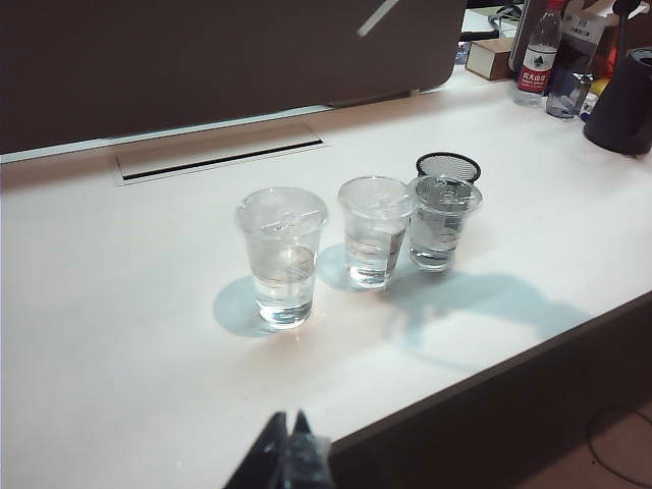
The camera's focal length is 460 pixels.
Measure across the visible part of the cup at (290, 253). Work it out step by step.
Actual size ~ 15.7 cm
Opposite edges: (274, 187), (306, 317)
Apparent size = sqrt((306 - 274)**2 + (317 - 187)**2) = 134 px
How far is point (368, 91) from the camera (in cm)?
106.5
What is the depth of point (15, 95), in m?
0.755
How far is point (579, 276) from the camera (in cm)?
64.3
